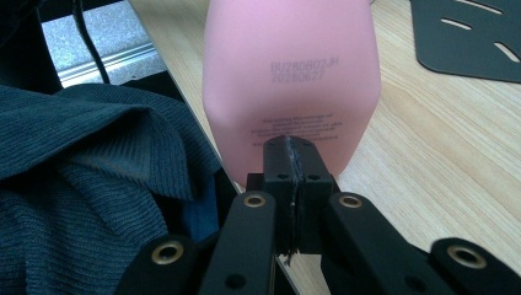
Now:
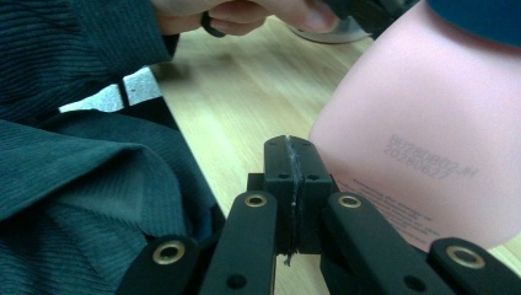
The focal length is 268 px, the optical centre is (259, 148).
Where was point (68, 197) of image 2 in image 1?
[80, 155]
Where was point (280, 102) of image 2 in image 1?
hidden
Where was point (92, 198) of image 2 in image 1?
[102, 158]
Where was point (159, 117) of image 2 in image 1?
[163, 90]
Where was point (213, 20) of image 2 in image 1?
out of view
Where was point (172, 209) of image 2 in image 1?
[179, 168]
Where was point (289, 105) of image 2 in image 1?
hidden
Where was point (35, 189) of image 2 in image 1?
[48, 146]
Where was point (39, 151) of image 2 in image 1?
[51, 113]
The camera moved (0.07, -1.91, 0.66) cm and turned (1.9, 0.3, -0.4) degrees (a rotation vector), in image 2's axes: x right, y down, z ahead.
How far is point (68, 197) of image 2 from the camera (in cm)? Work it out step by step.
In image 1: (80, 155)
Lens distortion: small
Without the rotation = (80, 155) rotated by (-1.9, -0.3, 0.4) degrees = (78, 163)
Parallax in y = 163 - 197 = -34 px
Pixels from centre = 163 - 148 = 15 px
Depth = (focal length * move down - pixels from centre * move ahead) / parallax = (268 * (-1.91) - 15 * 0.66) / (-34) = (-511.88 - 9.9) / (-34) = -521.78 / (-34) = 15.3 cm
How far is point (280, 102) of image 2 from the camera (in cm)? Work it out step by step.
In image 1: hidden, so can't triangulate
Estimated depth: about 20.2 cm
